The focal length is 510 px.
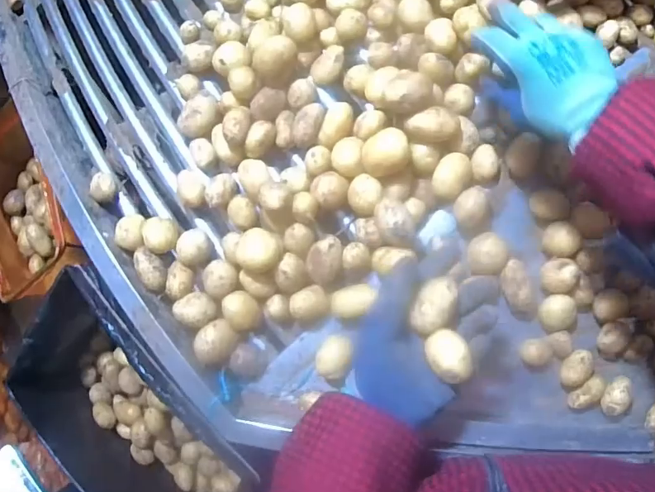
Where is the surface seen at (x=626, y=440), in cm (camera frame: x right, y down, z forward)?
(30.0, 21.0, 43.5)

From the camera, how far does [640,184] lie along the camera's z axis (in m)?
0.276

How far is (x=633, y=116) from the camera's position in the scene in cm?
27.6

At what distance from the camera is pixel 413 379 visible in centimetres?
38.5

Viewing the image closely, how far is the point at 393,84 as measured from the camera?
0.447m

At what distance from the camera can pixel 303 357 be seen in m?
0.525

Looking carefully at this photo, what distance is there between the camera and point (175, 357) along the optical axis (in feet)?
1.633

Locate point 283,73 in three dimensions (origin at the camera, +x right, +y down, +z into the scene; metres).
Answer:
(-0.052, -0.169, 0.493)

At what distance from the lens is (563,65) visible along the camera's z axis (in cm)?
32.9

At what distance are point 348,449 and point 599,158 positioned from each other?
0.892 feet

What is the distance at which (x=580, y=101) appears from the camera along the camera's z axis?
32.5cm

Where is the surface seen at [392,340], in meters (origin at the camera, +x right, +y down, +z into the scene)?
(0.049, 0.073, 0.388)

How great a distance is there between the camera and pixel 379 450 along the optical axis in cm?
34.9

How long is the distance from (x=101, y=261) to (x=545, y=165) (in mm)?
470
